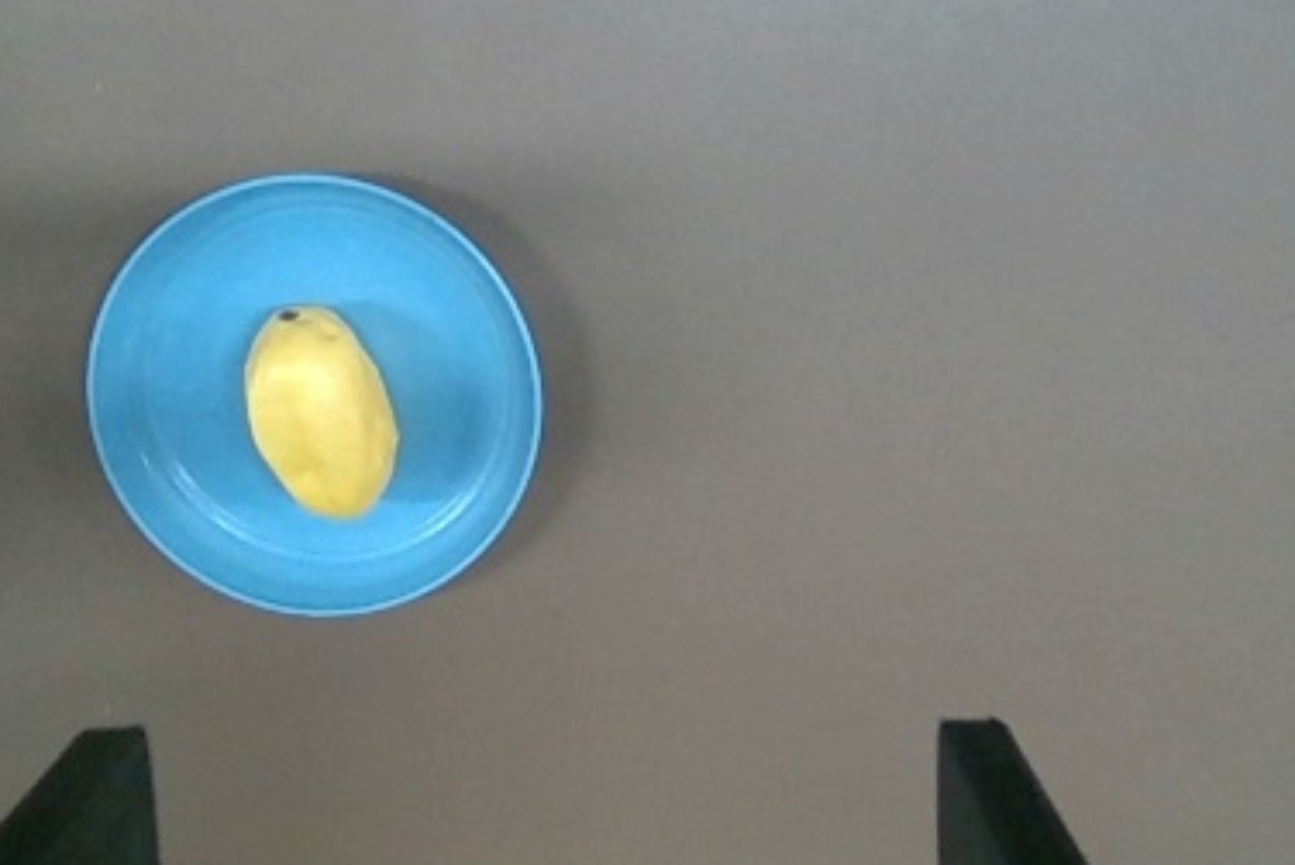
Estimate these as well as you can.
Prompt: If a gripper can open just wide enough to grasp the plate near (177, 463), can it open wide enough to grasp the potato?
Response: Yes

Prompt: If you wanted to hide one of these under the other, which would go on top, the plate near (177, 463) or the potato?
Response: The plate

